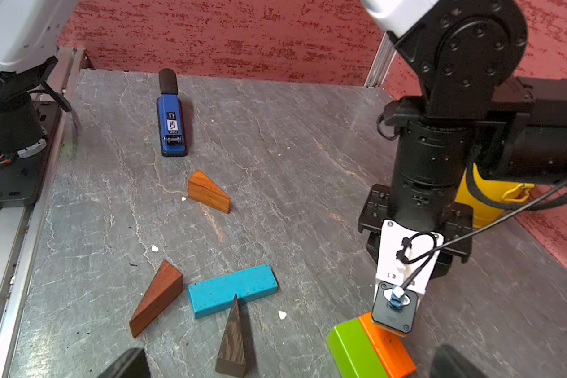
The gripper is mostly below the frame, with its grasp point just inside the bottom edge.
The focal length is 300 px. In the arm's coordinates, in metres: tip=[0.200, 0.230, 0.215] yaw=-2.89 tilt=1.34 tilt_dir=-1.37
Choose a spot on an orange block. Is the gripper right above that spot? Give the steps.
Orange block: at (386, 343)
Spot straight below the gripper: below the image
Error right in the image ≈ 0.139 m
Error up in the image ≈ 0.100 m
Image right, in the arm's axes = (cos(yaw), sin(yaw)) = (cos(-2.89), sin(-2.89)) = (-0.969, -0.249)
Image up, in the arm's axes = (-sin(yaw), cos(yaw)) = (0.249, -0.969)
Move = error right × image right + error up × image up = 0.139 × (-0.969, -0.249) + 0.100 × (0.249, -0.969) = (-0.110, -0.132) m
Target = tip + move = (0.200, 0.230) + (-0.110, -0.132) = (0.090, 0.098) m
Length of the move = √((-0.110)² + (-0.132)²) = 0.172 m
Lined up (within 0.02 m)? 0.172 ≥ 0.02, so no
